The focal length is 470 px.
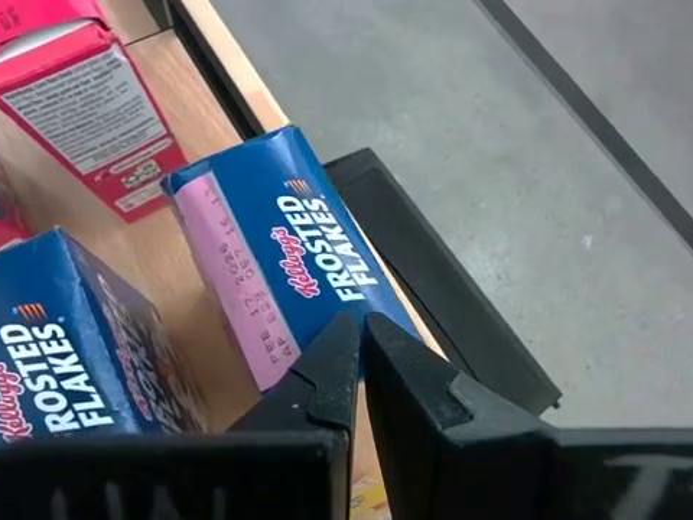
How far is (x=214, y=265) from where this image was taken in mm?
112

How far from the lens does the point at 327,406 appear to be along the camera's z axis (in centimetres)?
6.4

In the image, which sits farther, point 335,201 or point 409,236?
point 409,236

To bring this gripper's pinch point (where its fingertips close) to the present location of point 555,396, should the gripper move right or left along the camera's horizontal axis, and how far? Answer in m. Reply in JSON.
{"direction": "right", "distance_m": 0.271}

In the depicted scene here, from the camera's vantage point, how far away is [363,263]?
0.121m

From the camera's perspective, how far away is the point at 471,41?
55.59 inches

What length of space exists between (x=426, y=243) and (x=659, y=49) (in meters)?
1.348

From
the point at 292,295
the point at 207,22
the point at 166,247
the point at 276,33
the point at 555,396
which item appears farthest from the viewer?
the point at 276,33

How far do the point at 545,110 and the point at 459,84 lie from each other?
0.845 feet

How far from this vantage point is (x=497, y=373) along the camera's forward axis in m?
0.634

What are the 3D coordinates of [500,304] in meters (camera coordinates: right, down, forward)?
(0.379, 0.109, 1.180)

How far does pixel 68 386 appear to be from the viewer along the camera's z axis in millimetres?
99

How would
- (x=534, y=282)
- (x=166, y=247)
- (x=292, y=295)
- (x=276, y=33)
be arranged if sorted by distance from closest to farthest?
(x=292, y=295) < (x=166, y=247) < (x=534, y=282) < (x=276, y=33)

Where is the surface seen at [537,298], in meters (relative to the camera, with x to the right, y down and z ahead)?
(0.479, 0.096, 1.199)

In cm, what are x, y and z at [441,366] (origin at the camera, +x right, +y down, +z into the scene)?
(1.5, 1.7, 7.7)

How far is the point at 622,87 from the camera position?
56.45 inches

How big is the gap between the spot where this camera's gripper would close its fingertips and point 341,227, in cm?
3.0

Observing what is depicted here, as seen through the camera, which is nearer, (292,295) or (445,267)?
(292,295)

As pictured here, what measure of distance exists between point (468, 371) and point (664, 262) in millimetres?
955

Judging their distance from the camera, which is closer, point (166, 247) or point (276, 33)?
point (166, 247)

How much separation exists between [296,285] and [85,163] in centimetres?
11.6

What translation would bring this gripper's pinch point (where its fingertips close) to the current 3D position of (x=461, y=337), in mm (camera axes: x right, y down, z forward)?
(149, 86, 533)

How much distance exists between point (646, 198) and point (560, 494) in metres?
1.541

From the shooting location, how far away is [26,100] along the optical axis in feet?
0.436

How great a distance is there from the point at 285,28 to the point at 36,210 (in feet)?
4.205

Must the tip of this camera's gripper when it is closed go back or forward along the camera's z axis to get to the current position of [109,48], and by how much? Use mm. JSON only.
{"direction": "forward", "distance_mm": 23}

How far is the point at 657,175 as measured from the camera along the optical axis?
1.358 m
